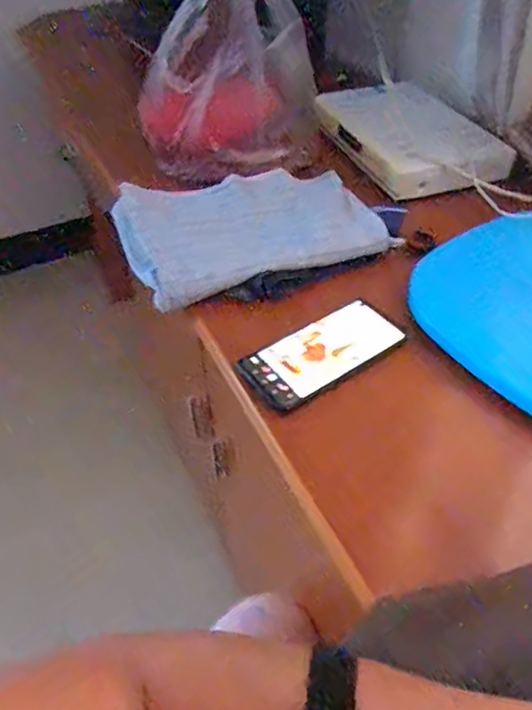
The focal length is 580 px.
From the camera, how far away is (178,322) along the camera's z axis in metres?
0.61

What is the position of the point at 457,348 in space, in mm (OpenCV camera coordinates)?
(186, -6, 555)

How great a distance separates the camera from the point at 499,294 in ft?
1.92

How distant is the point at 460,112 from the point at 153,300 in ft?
1.78

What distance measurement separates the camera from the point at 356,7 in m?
0.71

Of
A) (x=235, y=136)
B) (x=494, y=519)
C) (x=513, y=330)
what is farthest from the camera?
(x=235, y=136)

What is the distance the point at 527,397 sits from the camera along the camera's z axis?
0.52 meters

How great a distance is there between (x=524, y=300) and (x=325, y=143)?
1.281ft

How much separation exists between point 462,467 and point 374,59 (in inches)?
21.77

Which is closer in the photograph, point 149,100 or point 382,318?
point 382,318

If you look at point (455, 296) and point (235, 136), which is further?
point (235, 136)

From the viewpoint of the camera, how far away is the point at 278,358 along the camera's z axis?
542mm

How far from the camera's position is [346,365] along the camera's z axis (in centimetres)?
53.7

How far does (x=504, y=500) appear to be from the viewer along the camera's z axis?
0.51 metres

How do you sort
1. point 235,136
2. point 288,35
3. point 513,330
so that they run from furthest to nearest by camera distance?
point 235,136, point 288,35, point 513,330

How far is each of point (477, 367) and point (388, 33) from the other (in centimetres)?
47.8

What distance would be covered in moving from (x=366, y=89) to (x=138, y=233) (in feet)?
1.26

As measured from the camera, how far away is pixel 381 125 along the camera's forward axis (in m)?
0.82

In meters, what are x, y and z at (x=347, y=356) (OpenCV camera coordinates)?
(0.077, 0.001, 0.544)

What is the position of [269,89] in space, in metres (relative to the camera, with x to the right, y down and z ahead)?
(0.004, -0.345, 0.740)

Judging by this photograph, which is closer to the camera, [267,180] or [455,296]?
[455,296]

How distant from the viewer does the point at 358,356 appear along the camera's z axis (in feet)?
1.78

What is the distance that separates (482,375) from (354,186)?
16.96 inches
